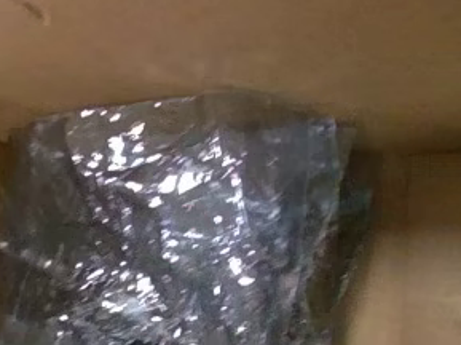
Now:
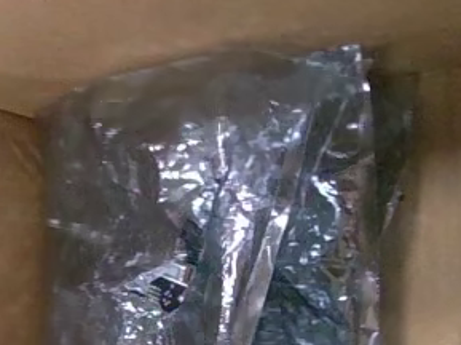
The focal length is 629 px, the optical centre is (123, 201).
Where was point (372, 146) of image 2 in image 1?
[337, 219]
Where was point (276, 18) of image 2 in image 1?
[264, 86]
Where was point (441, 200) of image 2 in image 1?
[389, 277]
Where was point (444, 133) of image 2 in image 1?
[398, 214]
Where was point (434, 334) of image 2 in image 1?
out of view
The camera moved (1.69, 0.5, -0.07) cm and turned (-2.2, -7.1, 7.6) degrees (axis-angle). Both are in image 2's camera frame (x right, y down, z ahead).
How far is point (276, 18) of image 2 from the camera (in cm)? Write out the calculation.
Match in image 1: (264, 86)
Lens distortion: small
Without the rotation = (264, 86) rotated by (2.2, 7.1, -7.6) degrees = (331, 33)
Parallax in x = 331 − 276 = 55 px
Pixels from centre = 331 − 123 = 208 px
Depth = (focal length × move right − pixels from centre × move ahead) / parallax = (629 × 1.69 − 208 × (-0.07)) / 55 = (1063.01 − (-14.56)) / 55 = 1077.57 / 55 = 19.6 cm
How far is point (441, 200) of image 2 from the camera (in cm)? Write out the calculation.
Match in image 1: (389, 277)
Lens distortion: small
Without the rotation = (389, 277) rotated by (2.2, 7.1, -7.6) degrees = (492, 213)
Parallax in x = 492 − 441 = 51 px
Pixels from centre = 492 − 123 = 369 px
Depth = (focal length × move right − pixels from centre × move ahead) / parallax = (629 × 1.69 − 369 × (-0.07)) / 51 = (1063.01 − (-25.83)) / 51 = 1088.84 / 51 = 21.3 cm
